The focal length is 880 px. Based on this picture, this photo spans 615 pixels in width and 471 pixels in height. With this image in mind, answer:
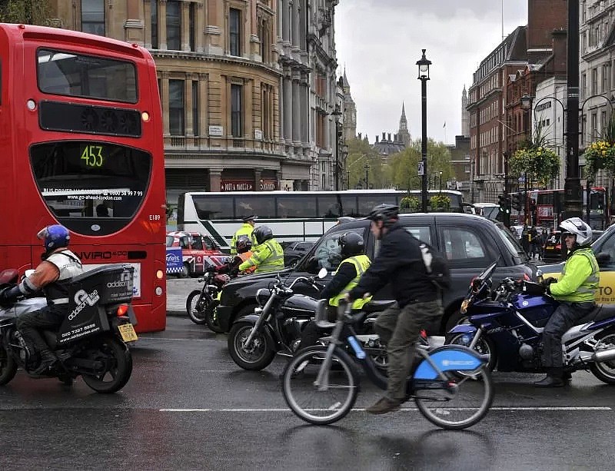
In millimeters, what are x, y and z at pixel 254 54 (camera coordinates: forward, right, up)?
(51281, -3102, 10489)

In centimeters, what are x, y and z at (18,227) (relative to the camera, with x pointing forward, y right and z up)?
(1105, -362, 10)

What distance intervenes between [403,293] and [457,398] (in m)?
0.95

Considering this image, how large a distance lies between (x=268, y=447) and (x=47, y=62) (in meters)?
6.65

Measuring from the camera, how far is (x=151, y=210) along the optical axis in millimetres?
12195

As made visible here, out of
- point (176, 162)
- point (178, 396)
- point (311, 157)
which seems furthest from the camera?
point (311, 157)

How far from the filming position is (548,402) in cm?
849

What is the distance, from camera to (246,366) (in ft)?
34.1

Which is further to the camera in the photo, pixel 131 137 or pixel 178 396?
pixel 131 137

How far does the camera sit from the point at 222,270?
50.8 ft

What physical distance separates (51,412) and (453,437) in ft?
12.2

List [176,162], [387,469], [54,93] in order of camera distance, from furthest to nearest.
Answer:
[176,162]
[54,93]
[387,469]

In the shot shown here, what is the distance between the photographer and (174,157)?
47.6m

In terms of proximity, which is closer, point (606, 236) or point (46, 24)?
point (606, 236)

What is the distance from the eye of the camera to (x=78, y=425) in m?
7.55

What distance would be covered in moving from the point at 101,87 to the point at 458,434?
7062 millimetres

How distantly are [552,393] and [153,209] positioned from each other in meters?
5.99

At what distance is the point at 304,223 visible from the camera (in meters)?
43.4

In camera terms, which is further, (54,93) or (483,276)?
(54,93)

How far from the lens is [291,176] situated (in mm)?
60125

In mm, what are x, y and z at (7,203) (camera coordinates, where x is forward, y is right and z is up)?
(11023, -3747, 393)

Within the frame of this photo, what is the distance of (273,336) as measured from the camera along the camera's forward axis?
10164mm

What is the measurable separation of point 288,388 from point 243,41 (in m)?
44.9
